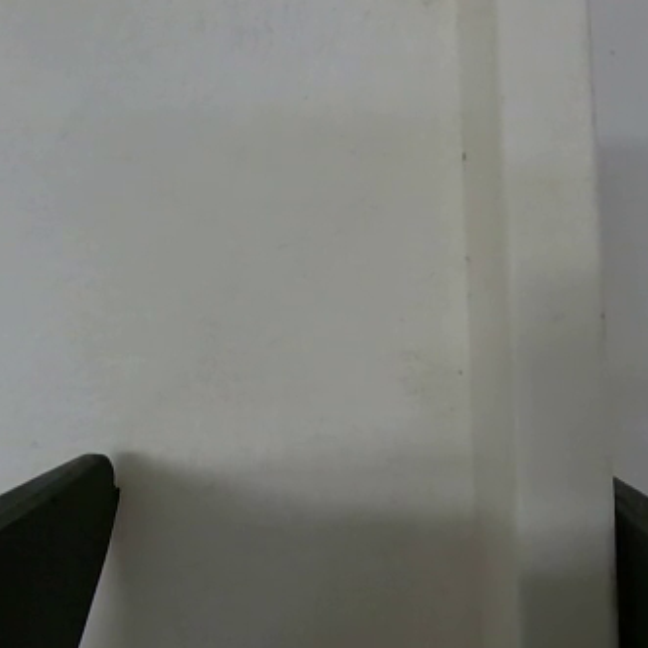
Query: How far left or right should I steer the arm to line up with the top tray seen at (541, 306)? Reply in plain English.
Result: It's 3.3 cm to the right.
